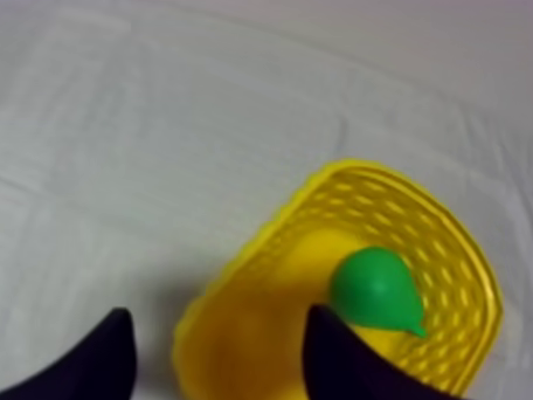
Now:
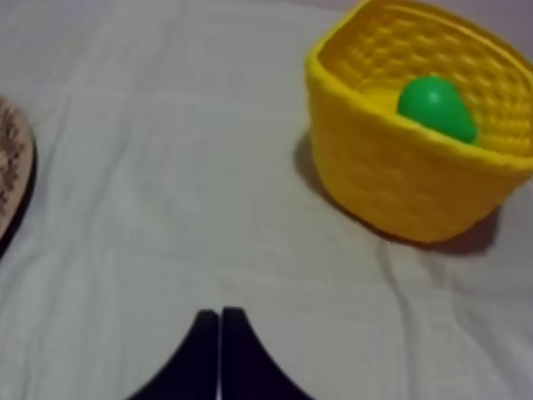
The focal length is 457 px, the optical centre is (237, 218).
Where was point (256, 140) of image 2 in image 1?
[154, 293]
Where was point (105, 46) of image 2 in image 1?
[31, 91]
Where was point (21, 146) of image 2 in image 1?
out of view
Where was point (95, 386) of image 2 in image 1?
out of view
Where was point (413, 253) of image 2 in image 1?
out of view
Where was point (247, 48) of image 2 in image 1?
[190, 122]
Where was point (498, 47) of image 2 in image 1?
[477, 259]
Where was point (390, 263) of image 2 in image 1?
out of view
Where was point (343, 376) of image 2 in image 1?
out of view
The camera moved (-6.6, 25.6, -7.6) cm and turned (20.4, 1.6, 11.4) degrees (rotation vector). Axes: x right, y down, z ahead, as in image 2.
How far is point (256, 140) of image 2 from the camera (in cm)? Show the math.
Match in image 1: (154, 293)
Lens distortion: small
Without the rotation = (154, 293) rotated by (-20.4, -1.6, -11.4) degrees = (165, 499)
Parallax in y = 499 - 140 = 359 px
Pixels from centre = 499 - 218 = 281 px
Depth = (focal length * move down - pixels from centre * move ahead) / parallax = (457 * 25.6 - 281 * (-7.6)) / 359 = (11699.2 - (-2135.6)) / 359 = 13834.8 / 359 = 38.5 cm
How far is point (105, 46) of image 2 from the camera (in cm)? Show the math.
Match in image 1: (31, 91)
Lens distortion: too large to triangulate
Depth: about 47.2 cm
